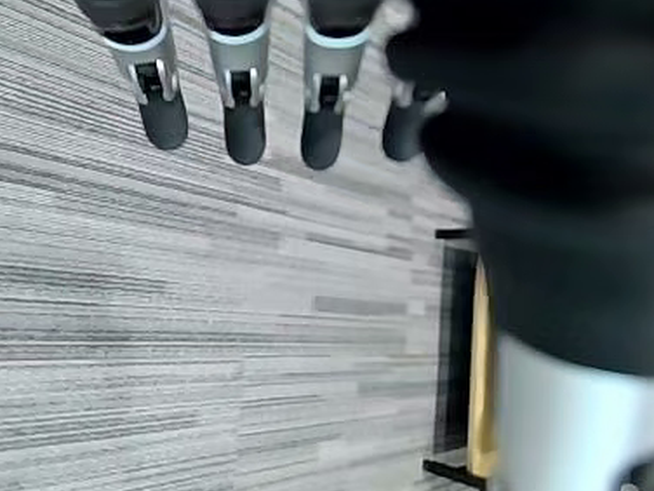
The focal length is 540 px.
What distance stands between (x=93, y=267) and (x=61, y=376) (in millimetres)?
136

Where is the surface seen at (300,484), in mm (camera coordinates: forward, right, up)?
(956, -47, -420)

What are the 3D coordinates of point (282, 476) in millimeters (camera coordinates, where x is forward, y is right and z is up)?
(924, -75, -391)

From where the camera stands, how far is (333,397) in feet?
3.340

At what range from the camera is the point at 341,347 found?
3.394 feet

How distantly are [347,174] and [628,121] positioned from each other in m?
1.004

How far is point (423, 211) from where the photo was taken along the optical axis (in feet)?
4.074

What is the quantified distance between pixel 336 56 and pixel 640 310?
0.090 meters

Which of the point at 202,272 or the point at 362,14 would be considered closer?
the point at 362,14

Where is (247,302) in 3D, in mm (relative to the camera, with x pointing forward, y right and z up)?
(867, -126, -91)

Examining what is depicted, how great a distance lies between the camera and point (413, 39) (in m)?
0.062

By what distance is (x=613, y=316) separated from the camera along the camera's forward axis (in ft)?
0.217

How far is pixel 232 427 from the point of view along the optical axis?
0.848 meters

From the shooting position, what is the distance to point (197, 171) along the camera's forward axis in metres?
0.793

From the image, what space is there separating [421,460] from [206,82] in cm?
93.7

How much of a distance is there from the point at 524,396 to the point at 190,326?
0.751m

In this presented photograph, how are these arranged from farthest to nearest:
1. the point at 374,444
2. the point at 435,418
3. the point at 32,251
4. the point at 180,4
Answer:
the point at 435,418 → the point at 374,444 → the point at 180,4 → the point at 32,251

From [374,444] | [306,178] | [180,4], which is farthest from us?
[374,444]

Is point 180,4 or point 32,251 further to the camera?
point 180,4

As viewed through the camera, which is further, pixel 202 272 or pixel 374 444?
pixel 374 444

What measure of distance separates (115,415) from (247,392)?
0.218 m

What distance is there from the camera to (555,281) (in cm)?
6.7

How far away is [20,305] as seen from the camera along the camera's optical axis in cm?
62.1
